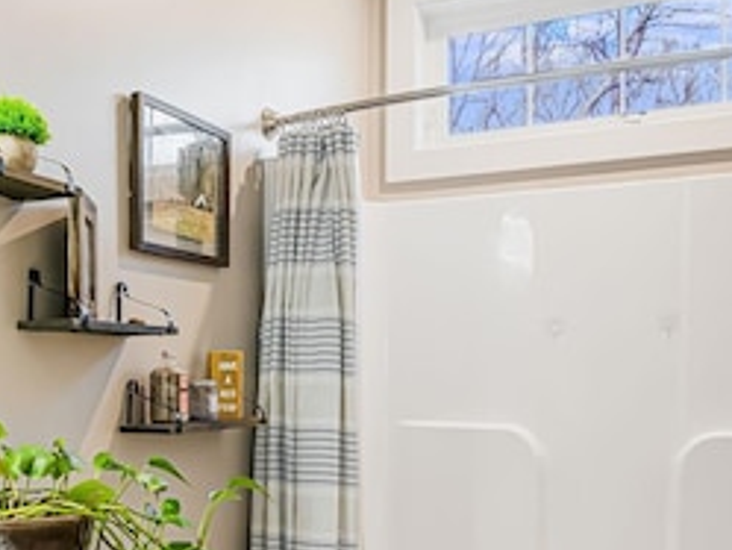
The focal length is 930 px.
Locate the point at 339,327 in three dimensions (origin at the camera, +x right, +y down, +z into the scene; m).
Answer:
(-0.07, 0.13, 2.23)

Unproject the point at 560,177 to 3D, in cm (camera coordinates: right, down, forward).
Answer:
(54, -27, 294)

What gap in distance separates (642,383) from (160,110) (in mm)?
1564

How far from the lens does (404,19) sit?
3.11 m

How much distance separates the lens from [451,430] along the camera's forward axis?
2851 mm

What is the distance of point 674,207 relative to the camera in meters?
2.77

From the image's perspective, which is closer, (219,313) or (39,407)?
(39,407)

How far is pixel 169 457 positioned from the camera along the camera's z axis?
6.28ft

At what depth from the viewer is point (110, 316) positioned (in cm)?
172

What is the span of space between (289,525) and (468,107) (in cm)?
152

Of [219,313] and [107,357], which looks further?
[219,313]

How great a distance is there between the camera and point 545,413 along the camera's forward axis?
2.79 metres

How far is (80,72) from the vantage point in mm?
1697

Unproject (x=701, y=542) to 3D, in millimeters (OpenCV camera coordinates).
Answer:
(879, 727, 2615)

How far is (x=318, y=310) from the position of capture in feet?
7.31

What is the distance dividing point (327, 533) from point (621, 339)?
42.7 inches

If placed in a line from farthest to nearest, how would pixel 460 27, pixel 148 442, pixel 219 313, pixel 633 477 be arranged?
pixel 460 27, pixel 633 477, pixel 219 313, pixel 148 442

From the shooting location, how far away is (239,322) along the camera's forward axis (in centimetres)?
228

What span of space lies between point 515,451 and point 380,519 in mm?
442

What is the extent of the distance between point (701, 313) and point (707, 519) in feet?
1.81

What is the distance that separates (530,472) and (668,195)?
844 mm

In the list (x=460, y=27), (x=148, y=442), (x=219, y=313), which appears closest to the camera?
(x=148, y=442)

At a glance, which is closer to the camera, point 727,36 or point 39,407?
point 39,407
